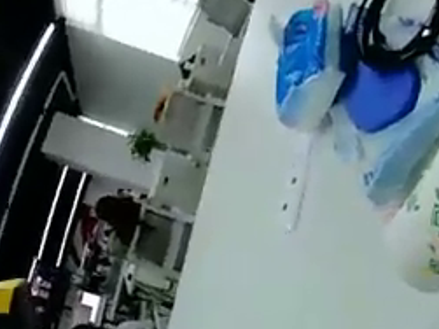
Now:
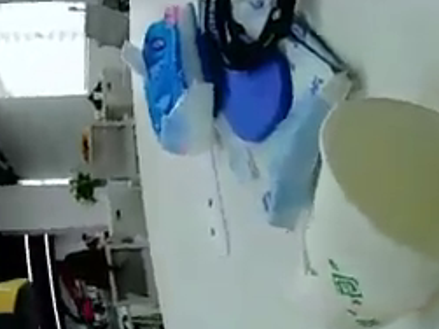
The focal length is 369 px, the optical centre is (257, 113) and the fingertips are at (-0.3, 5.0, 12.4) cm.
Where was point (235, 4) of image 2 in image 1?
[383, 16]
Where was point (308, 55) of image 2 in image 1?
out of view
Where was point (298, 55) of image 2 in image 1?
[433, 70]
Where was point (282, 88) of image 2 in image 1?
[410, 92]
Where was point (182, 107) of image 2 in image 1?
[311, 85]
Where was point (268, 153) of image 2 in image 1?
[379, 141]
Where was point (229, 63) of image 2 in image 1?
[367, 61]
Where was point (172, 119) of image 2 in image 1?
[299, 91]
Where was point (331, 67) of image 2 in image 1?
out of view
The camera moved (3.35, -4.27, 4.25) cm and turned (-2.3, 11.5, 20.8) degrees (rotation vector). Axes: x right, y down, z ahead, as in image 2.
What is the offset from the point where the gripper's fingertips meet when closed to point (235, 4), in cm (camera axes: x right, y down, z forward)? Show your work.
Same point in image 1: (383, 16)
Lens distortion: too large to triangulate
Depth by eye ≈ 32.4 cm
Right of the camera ≈ -2.0 cm
Down from the camera ≈ -9.9 cm
Offset = (right, down, depth) - fingertips = (-2.0, -9.9, 32.4) - (-0.3, 5.0, 12.4) = (-1.7, -14.9, 20.0) cm
Between the fingers? no
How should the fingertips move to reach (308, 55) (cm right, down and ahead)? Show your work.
Same point in image 1: out of view, so can't triangulate
Depth by eye ≈ 22.1 cm
Right of the camera = (x - centre x) × depth / focal length = (308 - 257) × 22.1 / 369 = 3.1 cm
Down from the camera = (y - centre y) × depth / focal length = (55 - 113) × 22.1 / 369 = -3.5 cm
Offset = (right, down, depth) - fingertips = (3.1, -3.5, 22.1) - (-0.3, 5.0, 12.4) = (3.4, -8.5, 9.7) cm
Between the fingers? no
